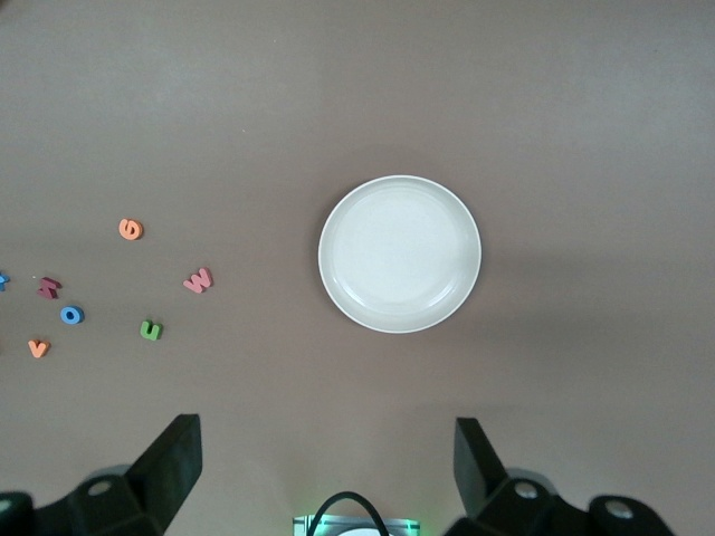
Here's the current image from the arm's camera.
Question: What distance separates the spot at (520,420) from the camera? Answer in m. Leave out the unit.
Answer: 0.611

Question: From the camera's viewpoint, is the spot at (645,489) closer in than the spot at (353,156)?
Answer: No

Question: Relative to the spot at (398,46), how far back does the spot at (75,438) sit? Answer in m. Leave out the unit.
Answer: 0.145

